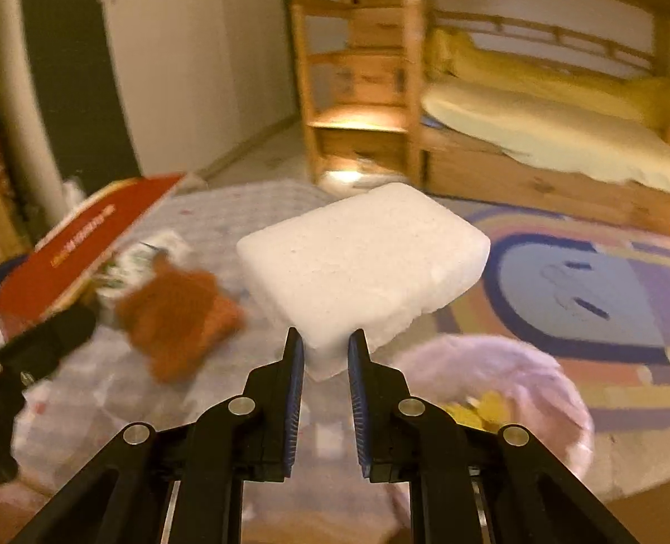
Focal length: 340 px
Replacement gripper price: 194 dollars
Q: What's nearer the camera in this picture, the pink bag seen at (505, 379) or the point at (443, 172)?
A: The pink bag seen at (505, 379).
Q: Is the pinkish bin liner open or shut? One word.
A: Open
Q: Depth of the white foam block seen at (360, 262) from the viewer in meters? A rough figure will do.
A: 0.14m.
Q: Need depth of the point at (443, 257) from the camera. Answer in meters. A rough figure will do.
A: 0.15m.
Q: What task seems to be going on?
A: The gripper seems to be clearing items off the table into a lined bin.
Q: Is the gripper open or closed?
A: Mostly closed, pinching an object
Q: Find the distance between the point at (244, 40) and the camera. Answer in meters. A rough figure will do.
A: 1.65m.
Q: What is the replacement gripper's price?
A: The replacement gripper costs 194 dollars.
